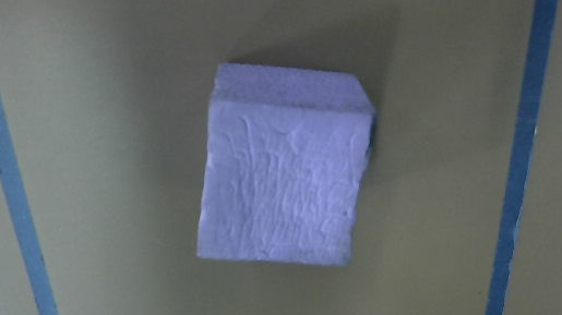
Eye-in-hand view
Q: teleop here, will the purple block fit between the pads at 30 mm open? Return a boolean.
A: False
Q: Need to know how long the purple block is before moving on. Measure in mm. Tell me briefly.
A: The longest side of the purple block is approximately 80 mm.
